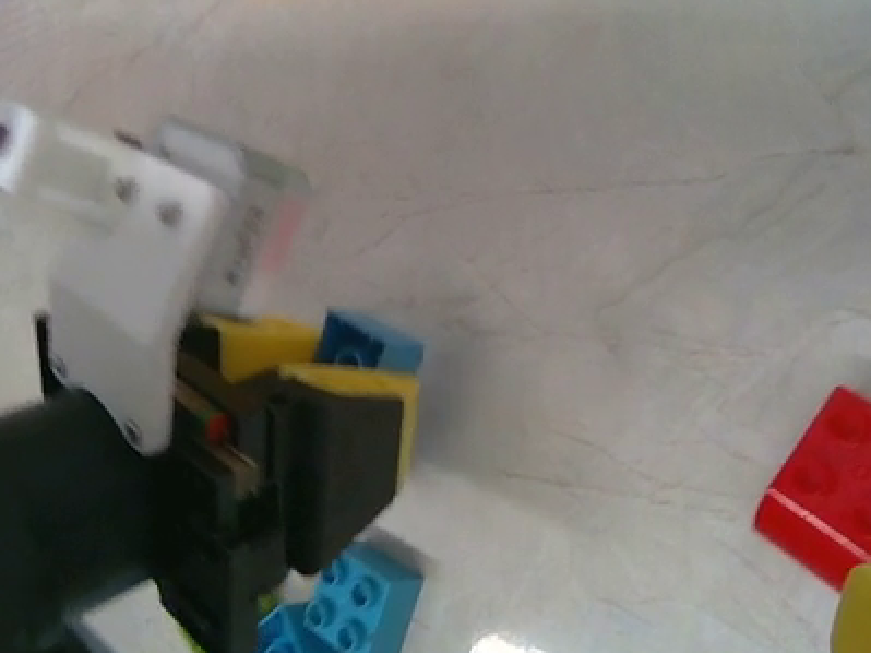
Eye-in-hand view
(1) Am I, at my fingertips, closer than 8 cm to the red lego at [861, 475]? Yes or no?
Solution: No
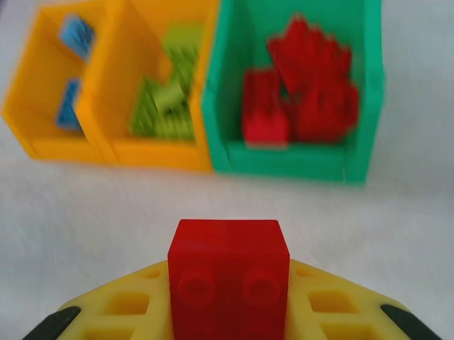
(2) Am I, at my fingertips, closer than 10 cm to the green container at [291, 171]? Yes or no?
Solution: No
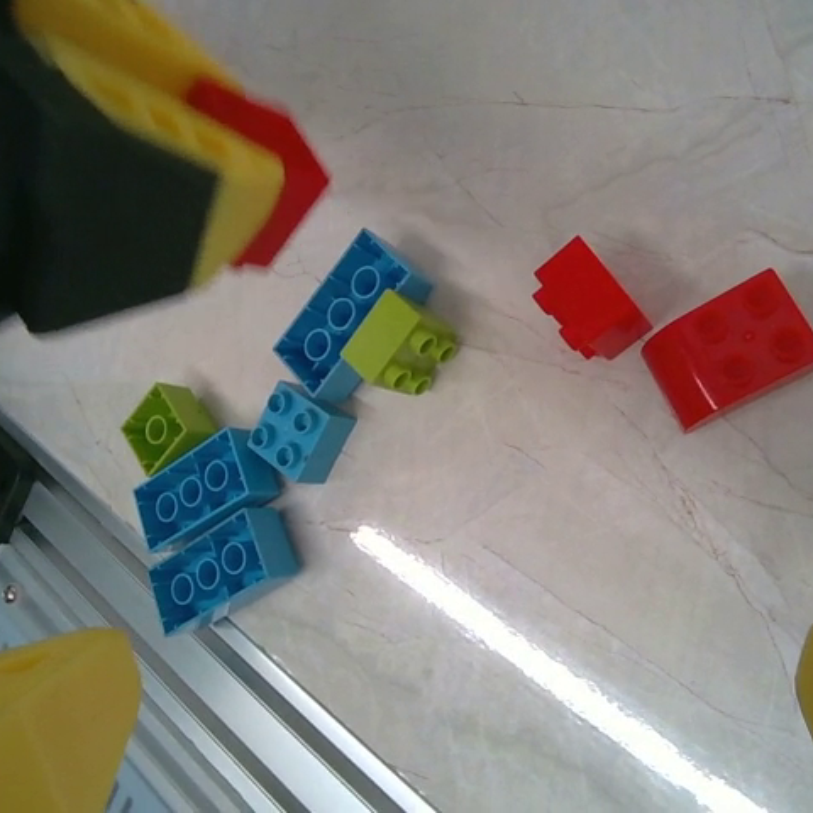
(3) Am I, at my fingertips, closer than 30 cm to the lego at [304, 175]? Yes or no?
Solution: Yes
